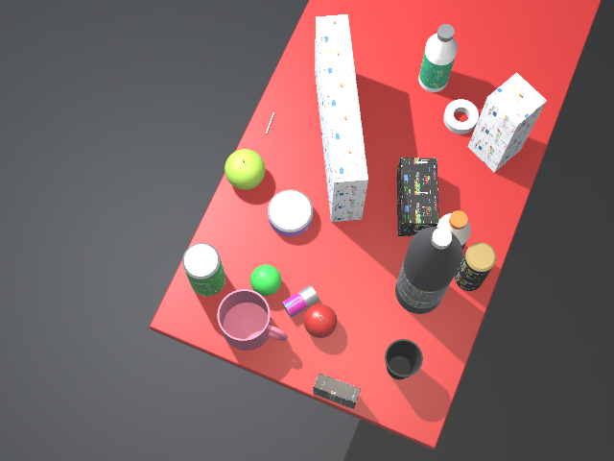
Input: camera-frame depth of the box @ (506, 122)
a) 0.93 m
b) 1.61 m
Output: b) 1.61 m
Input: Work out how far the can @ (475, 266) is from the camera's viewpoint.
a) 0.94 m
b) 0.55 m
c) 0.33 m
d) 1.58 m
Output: d) 1.58 m
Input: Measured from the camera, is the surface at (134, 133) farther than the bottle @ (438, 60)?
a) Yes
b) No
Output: a) Yes
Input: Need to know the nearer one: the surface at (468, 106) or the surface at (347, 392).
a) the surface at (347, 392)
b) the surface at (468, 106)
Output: a) the surface at (347, 392)
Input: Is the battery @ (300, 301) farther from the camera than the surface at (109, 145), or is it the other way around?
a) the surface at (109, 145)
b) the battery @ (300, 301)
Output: a) the surface at (109, 145)
